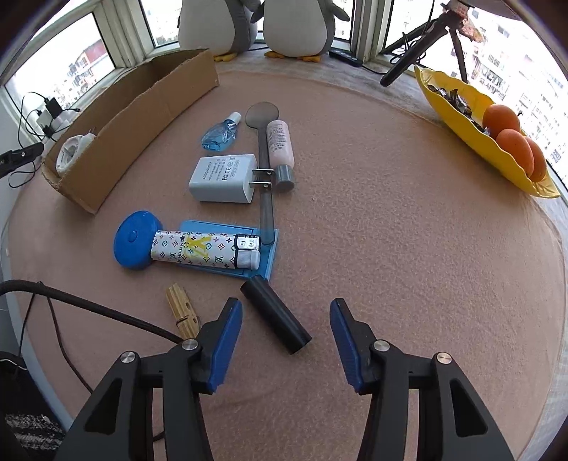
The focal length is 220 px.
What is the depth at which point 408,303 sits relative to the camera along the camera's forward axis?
13.3 centimetres

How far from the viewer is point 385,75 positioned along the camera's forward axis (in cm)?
23.2

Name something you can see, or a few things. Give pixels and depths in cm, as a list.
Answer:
- patterned lighter [199,250]: 13.7 cm
- blue flat holder [265,264]: 14.2 cm
- black cylinder [275,314]: 12.3 cm
- white adapter [224,179]: 14.7 cm
- pink bottle [280,145]: 16.4 cm
- wooden clothespin [183,312]: 12.5 cm

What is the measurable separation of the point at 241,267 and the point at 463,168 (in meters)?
0.260

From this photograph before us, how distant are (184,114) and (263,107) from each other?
108mm

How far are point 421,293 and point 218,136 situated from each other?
21.7 cm

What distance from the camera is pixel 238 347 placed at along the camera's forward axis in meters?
0.128

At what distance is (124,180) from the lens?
18.6 centimetres

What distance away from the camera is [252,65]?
0.274 metres

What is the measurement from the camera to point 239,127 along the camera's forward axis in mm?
202

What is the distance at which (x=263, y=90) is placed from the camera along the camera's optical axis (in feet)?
0.759

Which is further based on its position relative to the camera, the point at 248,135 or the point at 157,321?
the point at 248,135

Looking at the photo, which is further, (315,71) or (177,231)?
(315,71)

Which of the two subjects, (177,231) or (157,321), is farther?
(177,231)

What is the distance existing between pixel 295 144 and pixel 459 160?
0.653 ft

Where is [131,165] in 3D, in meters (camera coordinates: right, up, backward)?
(-0.176, 0.094, -0.194)

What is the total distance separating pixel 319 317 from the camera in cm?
13.3

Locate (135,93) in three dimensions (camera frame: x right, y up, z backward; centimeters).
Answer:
(-26.2, 27.0, -24.4)
